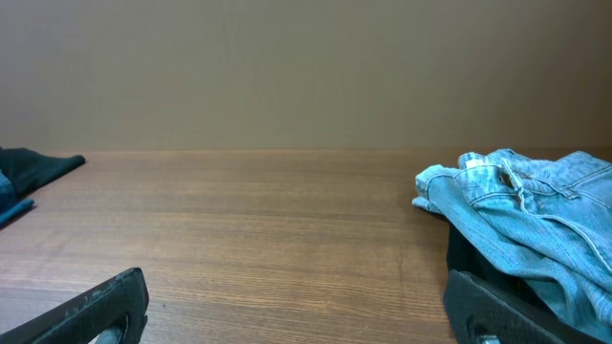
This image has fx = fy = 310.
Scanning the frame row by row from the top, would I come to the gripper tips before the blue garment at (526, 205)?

no

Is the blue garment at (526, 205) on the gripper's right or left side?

right

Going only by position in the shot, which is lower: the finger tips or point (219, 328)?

point (219, 328)

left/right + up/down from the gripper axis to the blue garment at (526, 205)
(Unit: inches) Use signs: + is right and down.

[8.4, 3.2]

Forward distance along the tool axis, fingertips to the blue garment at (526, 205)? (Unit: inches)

7.3

